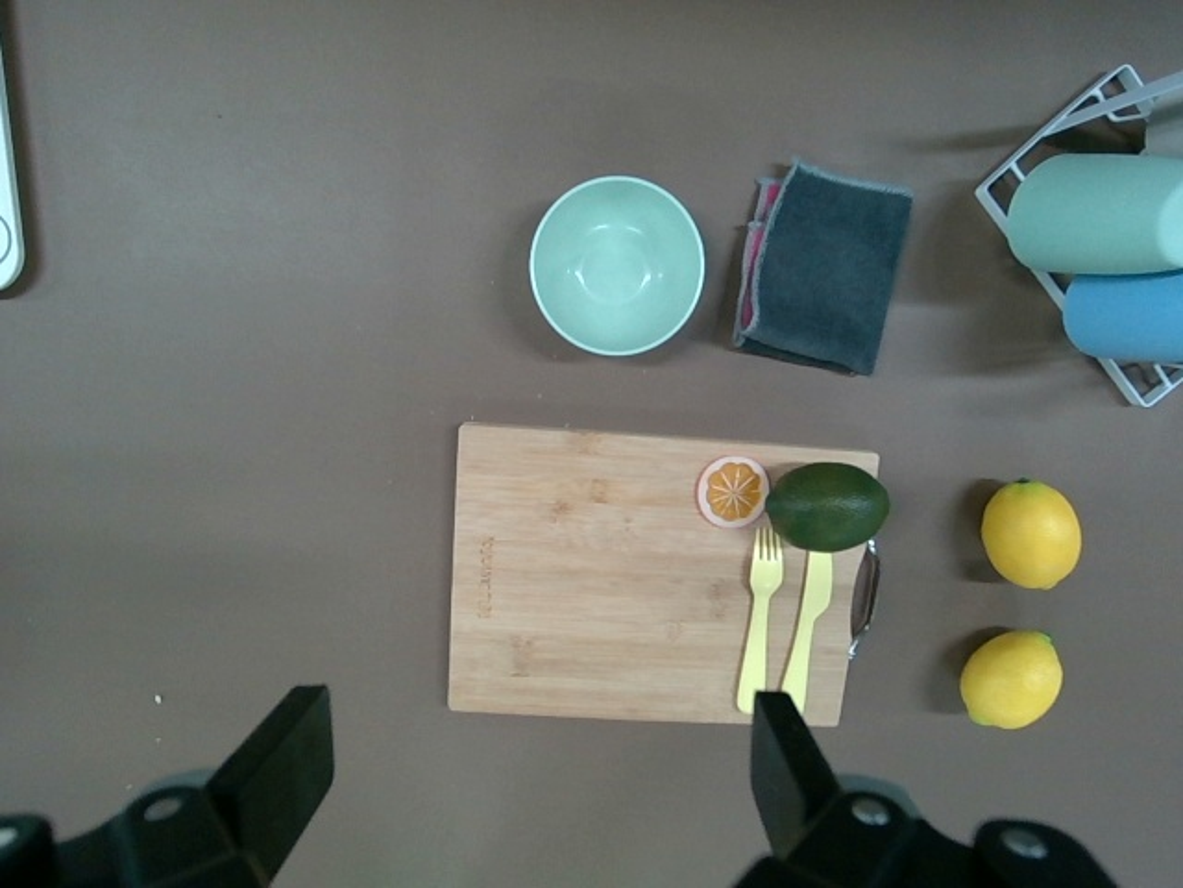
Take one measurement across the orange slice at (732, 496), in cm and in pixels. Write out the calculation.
Real size ≈ 5.5 cm
Opposite edges: (732, 457), (732, 526)
Size in pixels = 526 - 457 = 69 px
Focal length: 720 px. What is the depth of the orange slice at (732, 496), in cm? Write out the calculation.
Depth = focal length × real size / size in pixels = 720 × 5.5 / 69 = 57.4 cm
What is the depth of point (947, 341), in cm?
56.3
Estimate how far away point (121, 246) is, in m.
0.527
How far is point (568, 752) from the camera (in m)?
0.608
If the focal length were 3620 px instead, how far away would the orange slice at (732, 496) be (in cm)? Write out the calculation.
Depth = focal length × real size / size in pixels = 3620 × 5.5 / 69 = 288.6 cm
